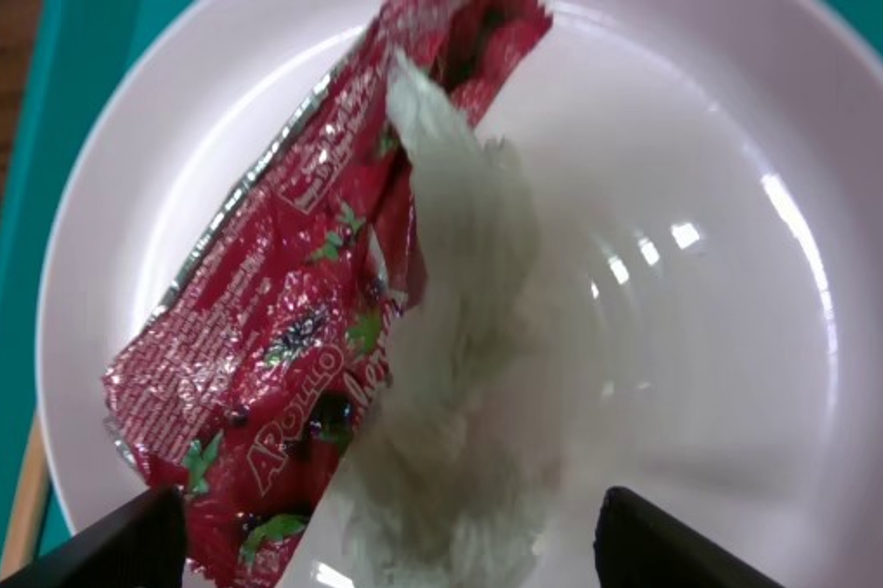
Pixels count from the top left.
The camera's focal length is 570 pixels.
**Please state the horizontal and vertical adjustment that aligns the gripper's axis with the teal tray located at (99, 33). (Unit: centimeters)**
You'd move 7.8 cm left and 7.6 cm up.

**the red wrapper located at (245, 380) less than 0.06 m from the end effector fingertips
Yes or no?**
yes

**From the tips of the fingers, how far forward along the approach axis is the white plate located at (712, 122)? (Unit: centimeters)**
4.0 cm from the fingertips.

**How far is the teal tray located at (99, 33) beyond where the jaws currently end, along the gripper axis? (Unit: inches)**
Close to 3.7 in.

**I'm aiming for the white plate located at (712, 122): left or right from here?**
Right, I think.

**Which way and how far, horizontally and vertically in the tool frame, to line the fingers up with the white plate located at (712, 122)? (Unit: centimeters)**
It's 6.1 cm right and 5.9 cm up.

